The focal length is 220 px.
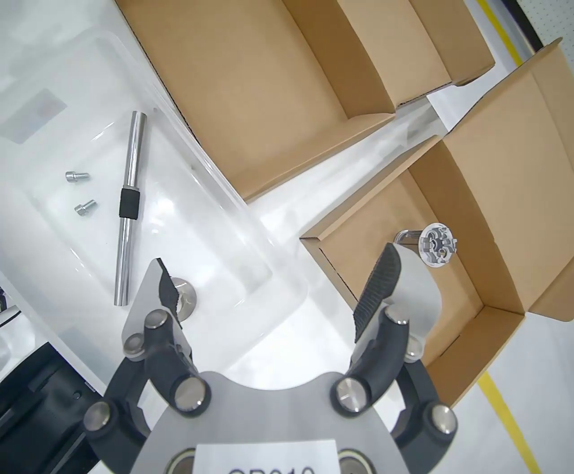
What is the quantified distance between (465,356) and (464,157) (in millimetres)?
295

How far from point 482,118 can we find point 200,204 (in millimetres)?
407

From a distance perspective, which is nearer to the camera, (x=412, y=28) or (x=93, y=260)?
(x=93, y=260)

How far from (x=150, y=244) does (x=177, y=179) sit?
8.6 cm

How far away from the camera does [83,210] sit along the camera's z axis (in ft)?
0.808

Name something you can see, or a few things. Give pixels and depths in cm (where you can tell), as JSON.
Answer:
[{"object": "clear tray", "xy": [193, 217]}, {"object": "steel rod", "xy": [126, 212], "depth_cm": 24.5}]

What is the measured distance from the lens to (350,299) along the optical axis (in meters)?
0.280

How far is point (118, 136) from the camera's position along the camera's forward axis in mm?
252

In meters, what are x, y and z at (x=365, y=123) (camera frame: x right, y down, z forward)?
(0.106, -0.133, 0.254)

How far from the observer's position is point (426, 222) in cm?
33.7

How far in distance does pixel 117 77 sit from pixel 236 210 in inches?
8.46

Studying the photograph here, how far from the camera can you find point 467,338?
0.331 m

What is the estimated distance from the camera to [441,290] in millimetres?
348

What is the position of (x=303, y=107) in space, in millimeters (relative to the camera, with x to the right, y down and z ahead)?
(36, -177, 299)

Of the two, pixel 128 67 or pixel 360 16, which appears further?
pixel 360 16

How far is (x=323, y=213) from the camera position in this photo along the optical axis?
30.8 cm

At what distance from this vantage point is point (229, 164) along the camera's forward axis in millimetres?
282
